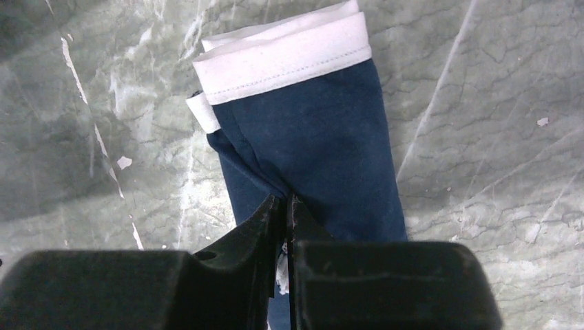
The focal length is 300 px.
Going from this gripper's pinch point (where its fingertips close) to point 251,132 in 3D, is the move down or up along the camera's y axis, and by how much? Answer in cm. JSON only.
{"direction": "up", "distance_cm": 3.3}

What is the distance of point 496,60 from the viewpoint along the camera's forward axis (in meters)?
0.123

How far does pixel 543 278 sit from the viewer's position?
0.515 feet

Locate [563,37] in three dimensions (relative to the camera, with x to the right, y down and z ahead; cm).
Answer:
(10.6, -5.0, 11.8)

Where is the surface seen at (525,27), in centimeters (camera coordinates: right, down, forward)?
(9.1, -5.4, 11.8)

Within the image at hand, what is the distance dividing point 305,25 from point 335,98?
3.1 centimetres

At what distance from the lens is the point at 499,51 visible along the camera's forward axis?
0.122m

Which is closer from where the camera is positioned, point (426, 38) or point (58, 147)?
point (426, 38)

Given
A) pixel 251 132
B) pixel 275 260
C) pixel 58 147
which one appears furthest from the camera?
pixel 58 147

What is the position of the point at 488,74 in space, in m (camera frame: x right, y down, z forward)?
(0.081, -0.038, 0.125)

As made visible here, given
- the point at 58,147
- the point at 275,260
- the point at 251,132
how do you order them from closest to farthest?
1. the point at 275,260
2. the point at 251,132
3. the point at 58,147

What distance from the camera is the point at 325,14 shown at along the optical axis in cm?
11.7

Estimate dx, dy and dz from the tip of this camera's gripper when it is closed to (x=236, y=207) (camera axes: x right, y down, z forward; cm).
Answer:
(-2.5, 0.4, 0.3)

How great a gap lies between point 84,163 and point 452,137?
188 mm

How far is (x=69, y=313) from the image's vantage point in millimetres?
30

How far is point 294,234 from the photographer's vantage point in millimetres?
93

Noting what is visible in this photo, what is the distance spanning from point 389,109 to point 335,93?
0.029 metres

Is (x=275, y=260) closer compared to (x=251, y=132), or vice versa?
(x=275, y=260)

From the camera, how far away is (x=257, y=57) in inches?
4.72

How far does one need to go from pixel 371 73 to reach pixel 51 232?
203mm

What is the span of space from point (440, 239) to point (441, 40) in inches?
3.83

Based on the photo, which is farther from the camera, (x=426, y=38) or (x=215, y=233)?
(x=215, y=233)

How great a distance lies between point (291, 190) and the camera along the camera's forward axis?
0.467 feet

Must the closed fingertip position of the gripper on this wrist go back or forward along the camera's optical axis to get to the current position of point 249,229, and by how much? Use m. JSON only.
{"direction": "back", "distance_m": 0.052}

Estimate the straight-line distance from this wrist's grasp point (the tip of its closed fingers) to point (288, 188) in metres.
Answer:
0.010

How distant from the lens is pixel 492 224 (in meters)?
0.149

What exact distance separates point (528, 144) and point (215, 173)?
14.9cm
